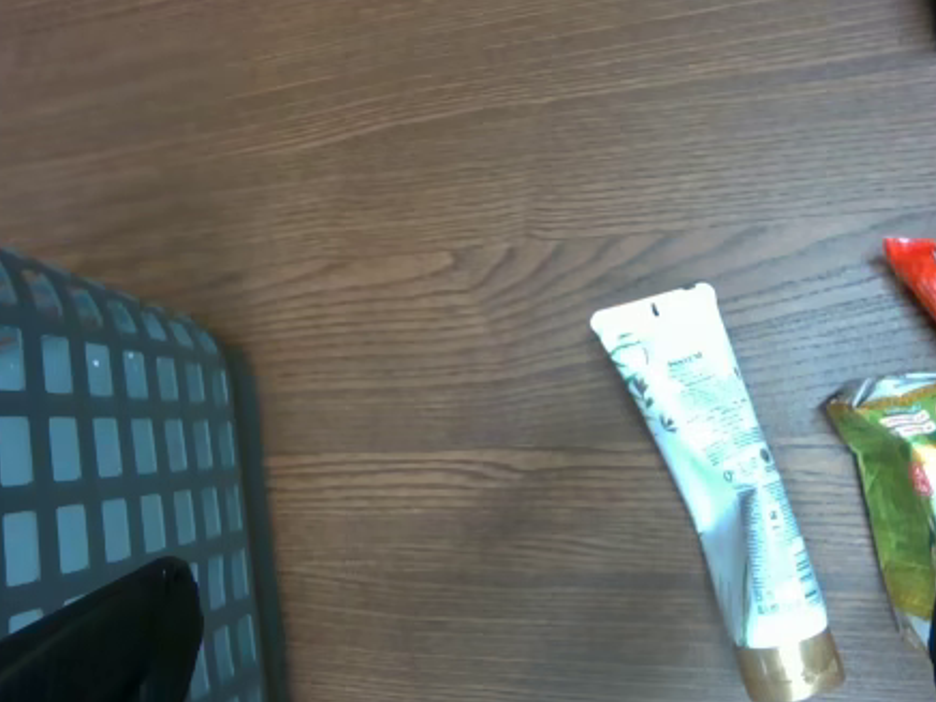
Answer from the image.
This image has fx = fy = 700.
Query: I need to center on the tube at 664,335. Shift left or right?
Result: Right.
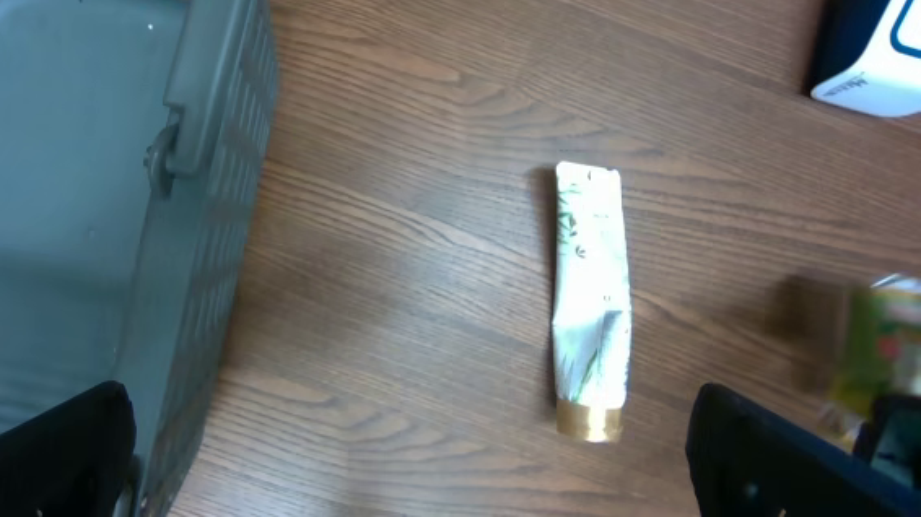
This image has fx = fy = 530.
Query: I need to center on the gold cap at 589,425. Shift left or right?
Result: Right.
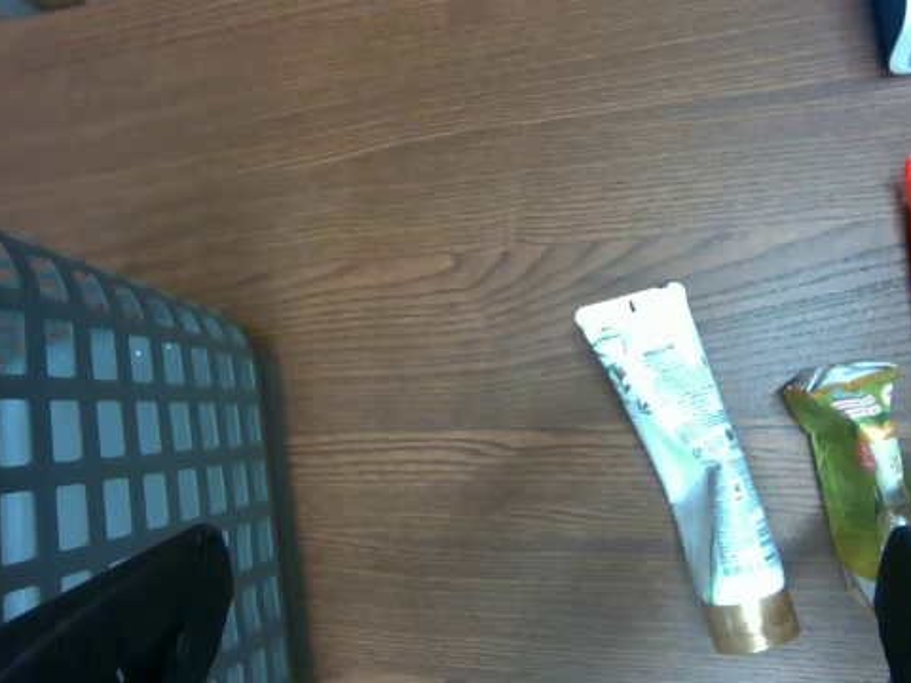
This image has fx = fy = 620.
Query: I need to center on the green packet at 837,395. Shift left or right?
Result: Right.
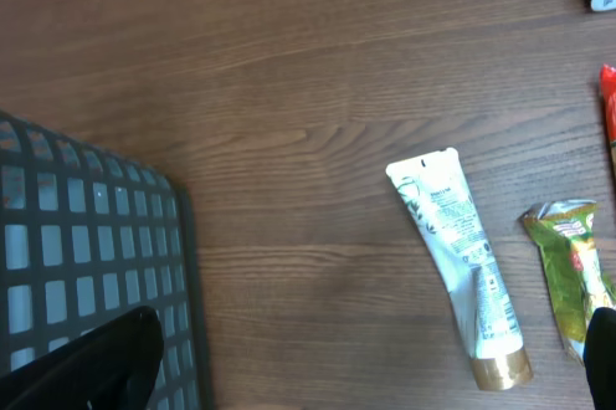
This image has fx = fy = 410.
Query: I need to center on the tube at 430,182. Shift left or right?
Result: Right.
